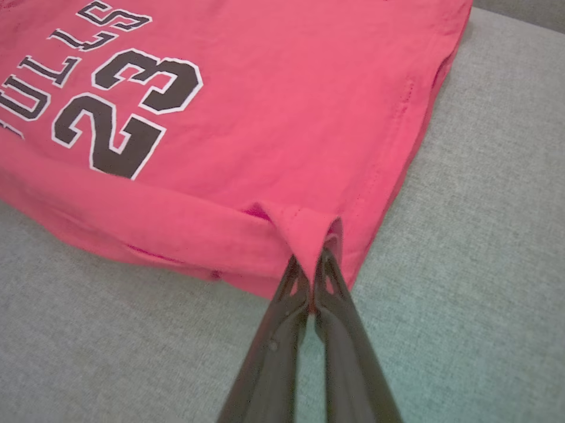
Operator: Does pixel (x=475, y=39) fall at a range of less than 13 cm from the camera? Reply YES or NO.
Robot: NO.
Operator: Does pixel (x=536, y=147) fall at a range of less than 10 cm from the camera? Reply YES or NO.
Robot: NO.
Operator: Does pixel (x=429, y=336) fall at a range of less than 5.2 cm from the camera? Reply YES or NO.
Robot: NO.
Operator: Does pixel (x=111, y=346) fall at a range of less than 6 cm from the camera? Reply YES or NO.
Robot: NO.
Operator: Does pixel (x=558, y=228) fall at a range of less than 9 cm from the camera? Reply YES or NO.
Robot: NO.
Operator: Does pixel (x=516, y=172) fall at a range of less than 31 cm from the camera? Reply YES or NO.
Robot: YES.
